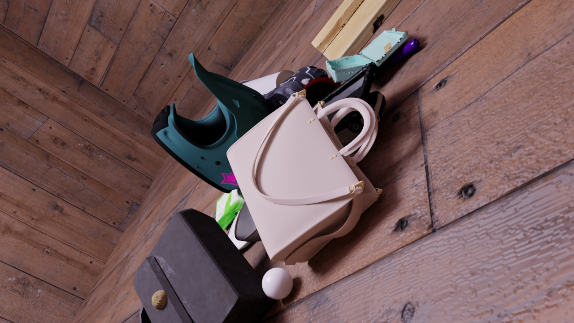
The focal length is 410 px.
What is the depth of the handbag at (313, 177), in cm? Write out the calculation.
Endpoints: (303, 90), (303, 262)
Physical size ≈ 22.1 cm
Size in pixels = 262 - 90 = 172 px
Distance = focal length * physical size / size in pixels = 410 * 22.1 / 172 = 52.7 cm
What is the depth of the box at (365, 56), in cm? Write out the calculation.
Endpoints: (330, 74), (407, 34)
Physical size ≈ 15.5 cm
Size in pixels = sqrt((407 - 330)^2 + (74 - 34)^2) = 87 px
Distance = focal length * physical size / size in pixels = 410 * 15.5 / 87 = 73.0 cm
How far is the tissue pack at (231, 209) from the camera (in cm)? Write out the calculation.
Endpoints: (239, 189), (217, 223)
Physical size ≈ 9.1 cm
Size in pixels = sqrt((239 - 217)^2 + (223 - 189)^2) = 40 px
Distance = focal length * physical size / size in pixels = 410 * 9.1 / 40 = 93.3 cm
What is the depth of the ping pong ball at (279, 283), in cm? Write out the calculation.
Endpoints: (277, 267), (277, 300)
Physical size ≈ 4.2 cm
Size in pixels = 300 - 267 = 33 px
Distance = focal length * physical size / size in pixels = 410 * 4.2 / 33 = 52.2 cm
